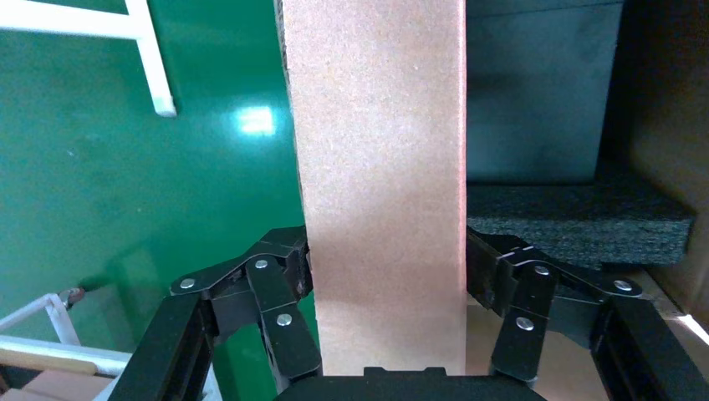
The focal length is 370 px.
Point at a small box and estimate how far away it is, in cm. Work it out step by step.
Position in the image: (380, 150)
Endpoints: (301, 188), (465, 187)
Apparent size = sqrt((465 - 301)^2 + (188 - 187)^2) = 164 px
Actual size ≈ 5.7 cm
Depth = focal length * actual size / apparent size = 370 * 5.7 / 164 = 12.9 cm
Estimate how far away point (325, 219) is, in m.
0.13
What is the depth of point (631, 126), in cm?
41.8
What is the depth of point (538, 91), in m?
0.38
